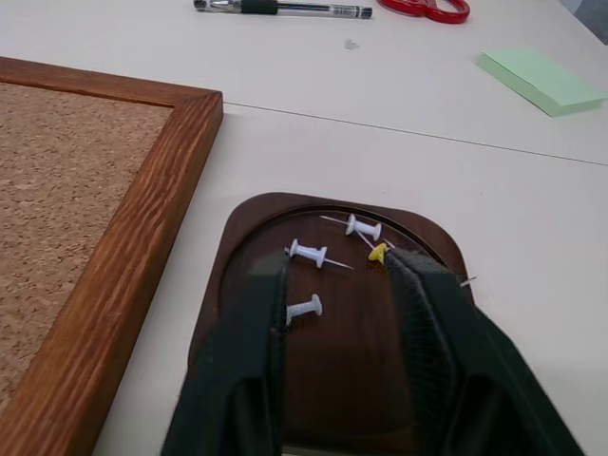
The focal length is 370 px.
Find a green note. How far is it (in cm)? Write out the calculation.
Location: (522, 68)
Opposite edges: (491, 52), (587, 109)
Span in pixels = √((587 - 491)² + (109 - 52)²) = 112 px
Real span ≈ 8.6 cm
Distance from the camera = focal length · real span / span in pixels = 370 · 8.6 / 112 = 28.4 cm
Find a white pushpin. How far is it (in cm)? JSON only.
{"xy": [313, 306], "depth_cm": 12.3}
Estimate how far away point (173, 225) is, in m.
0.140
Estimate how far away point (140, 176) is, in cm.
14.6
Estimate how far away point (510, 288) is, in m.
0.154
